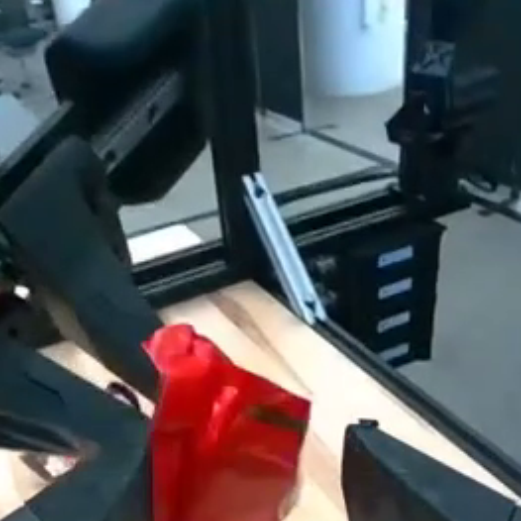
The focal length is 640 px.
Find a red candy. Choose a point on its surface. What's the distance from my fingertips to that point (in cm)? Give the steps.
Where the fingertips would meet: at (251, 451), depth ≈ 11.0 cm
Red candy: at (232, 420), depth ≈ 10.5 cm
Ahead = object depth − fingertip depth = 10.5 − 11.0 = -0.5 cm
Right of the fingertips ≈ -0.3 cm
Down from the fingertips ≈ -0.6 cm
Straight-line distance = √(ahead² + right² + down²) = √((-0.5)² + (-0.3)² + (-0.6)²) = 0.8 cm
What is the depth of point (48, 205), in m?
0.143
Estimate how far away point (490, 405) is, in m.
1.610
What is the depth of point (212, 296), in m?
0.630
